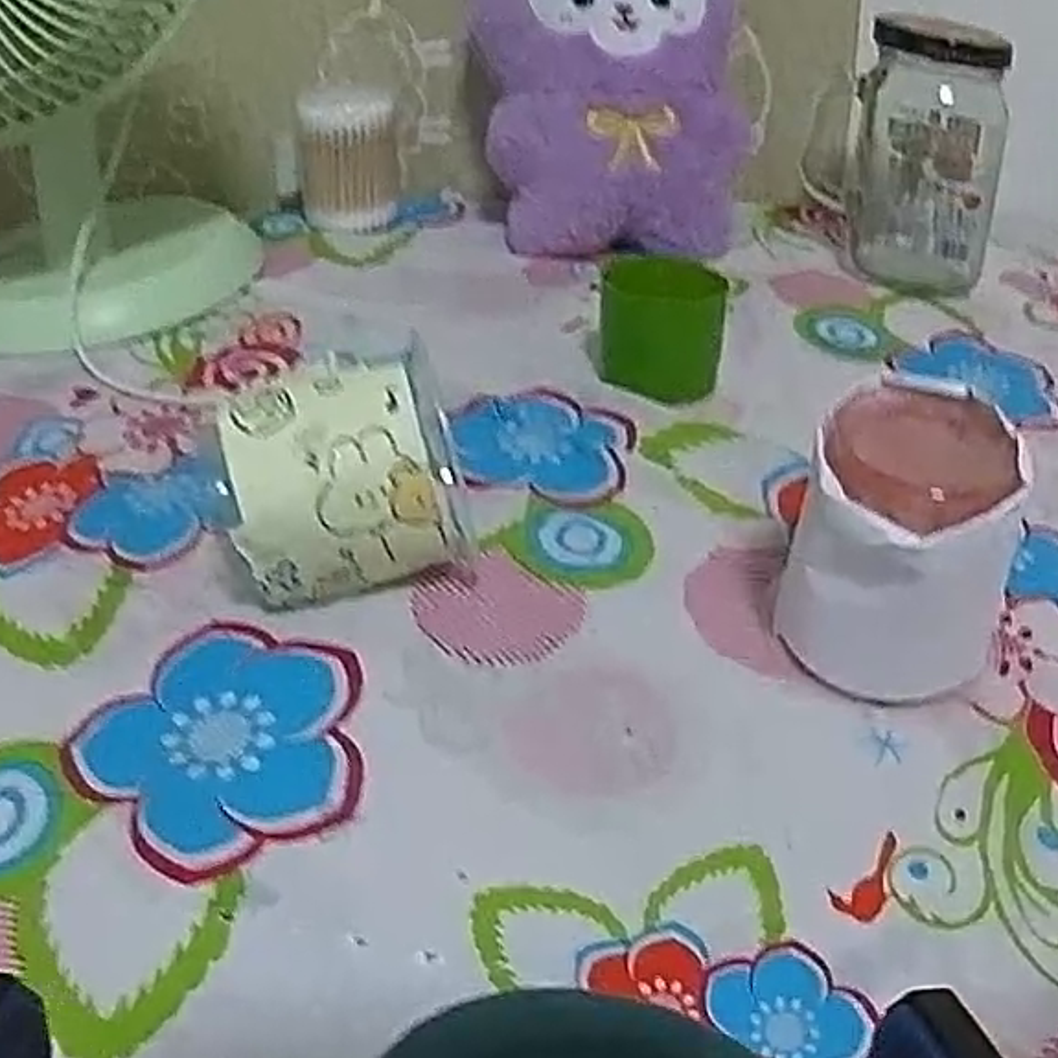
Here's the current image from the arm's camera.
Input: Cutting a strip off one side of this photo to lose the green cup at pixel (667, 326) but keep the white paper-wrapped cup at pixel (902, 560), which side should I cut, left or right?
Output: Left
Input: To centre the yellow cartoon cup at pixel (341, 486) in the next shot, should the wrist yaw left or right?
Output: Left
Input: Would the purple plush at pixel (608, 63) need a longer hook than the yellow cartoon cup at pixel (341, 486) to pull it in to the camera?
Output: Yes
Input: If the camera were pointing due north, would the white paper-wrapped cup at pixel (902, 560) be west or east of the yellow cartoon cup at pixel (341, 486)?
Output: East
